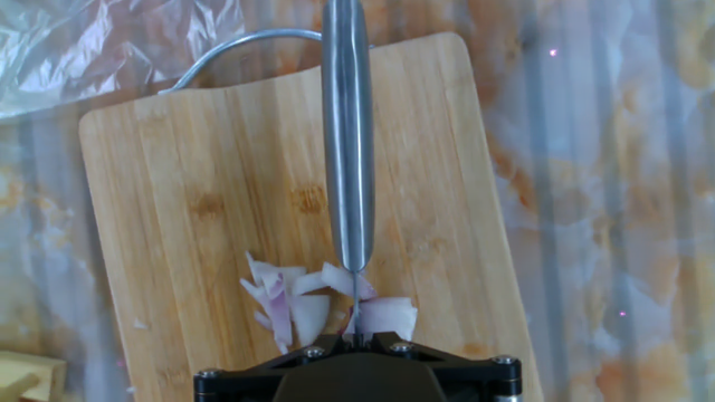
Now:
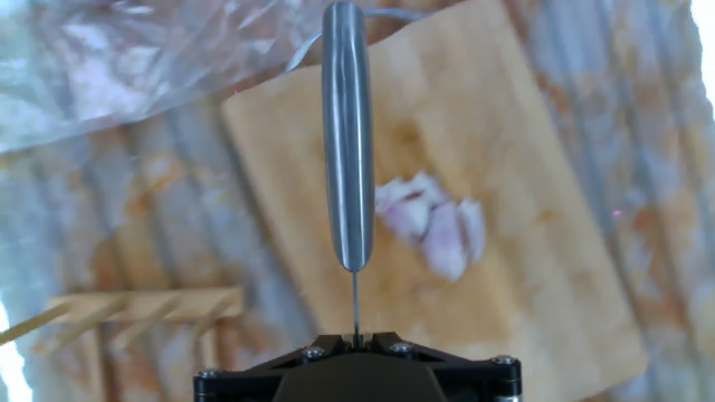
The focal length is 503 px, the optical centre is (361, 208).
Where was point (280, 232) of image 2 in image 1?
[118, 300]
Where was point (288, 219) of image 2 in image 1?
[132, 284]
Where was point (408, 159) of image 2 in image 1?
[304, 235]
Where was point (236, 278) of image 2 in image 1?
[58, 350]
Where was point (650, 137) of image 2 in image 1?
[642, 263]
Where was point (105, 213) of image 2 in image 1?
out of view
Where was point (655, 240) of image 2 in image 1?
out of view
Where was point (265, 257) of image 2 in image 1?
[102, 326]
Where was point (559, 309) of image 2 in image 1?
out of view
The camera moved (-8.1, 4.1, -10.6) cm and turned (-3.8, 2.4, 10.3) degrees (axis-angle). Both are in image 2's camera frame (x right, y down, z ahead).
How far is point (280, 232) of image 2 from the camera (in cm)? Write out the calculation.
Match in image 1: (118, 300)
Lens distortion: small
Without the rotation = (118, 300) rotated by (3.8, -2.4, -10.3) degrees = (113, 312)
Shift in x = 113 - 280 = -167 px
Pixels from centre = 113 - 361 = -248 px
Depth = (focal length * move right - pixels from centre * move ahead) / shift = (503 * (-8.1) - (-248) * (-10.6)) / (-167) = (-4074.3 - 2628.8) / (-167) = -6703.1 / (-167) = 40.1 cm
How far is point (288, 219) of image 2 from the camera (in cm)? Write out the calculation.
Match in image 1: (132, 284)
Lens distortion: small
Without the rotation = (132, 284) rotated by (3.8, -2.4, -10.3) degrees = (123, 293)
Shift in x = 123 - 288 = -165 px
Pixels from centre = 123 - 361 = -238 px
Depth = (focal length * move right - pixels from centre * move ahead) / shift = (503 * (-8.1) - (-238) * (-10.6)) / (-165) = (-4074.3 - 2522.8) / (-165) = -6597.1 / (-165) = 40.0 cm
